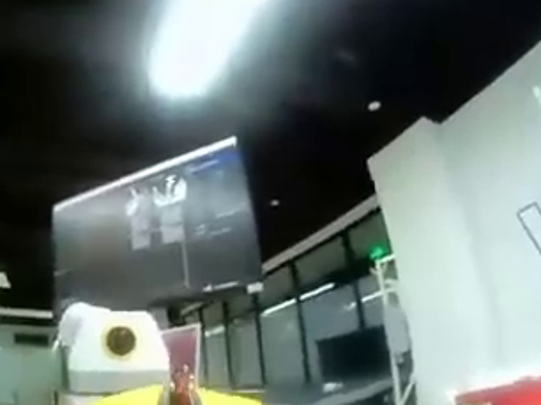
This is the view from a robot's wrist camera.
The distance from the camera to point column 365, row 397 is 8 feet.
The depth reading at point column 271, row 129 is 9 feet.
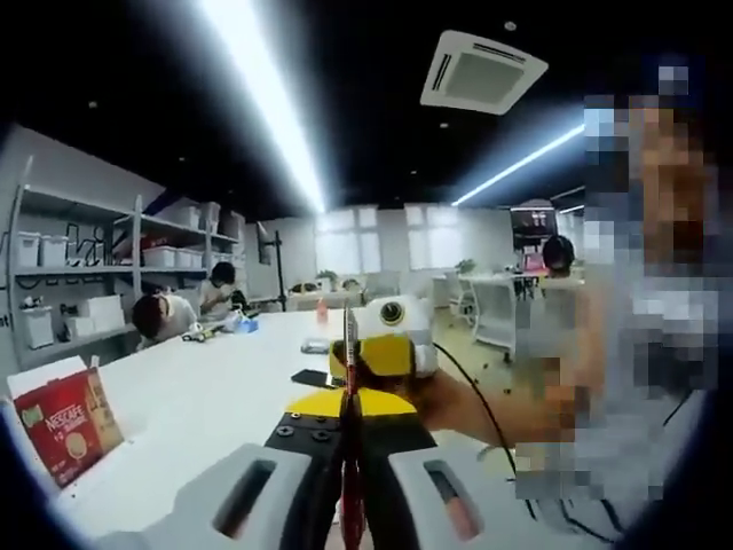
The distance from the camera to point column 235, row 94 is 5 feet.
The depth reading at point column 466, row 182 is 13 feet.
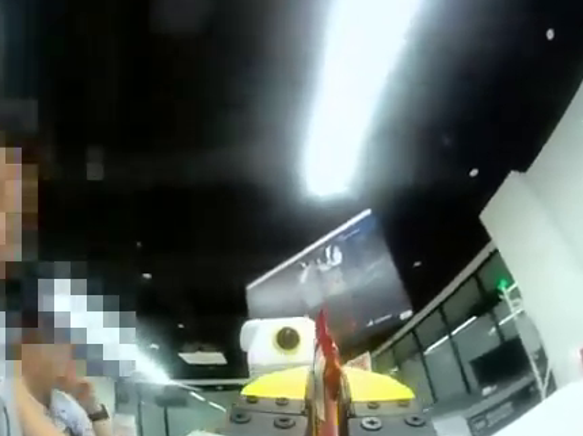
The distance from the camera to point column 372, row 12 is 4 feet.
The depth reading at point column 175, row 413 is 13 feet.
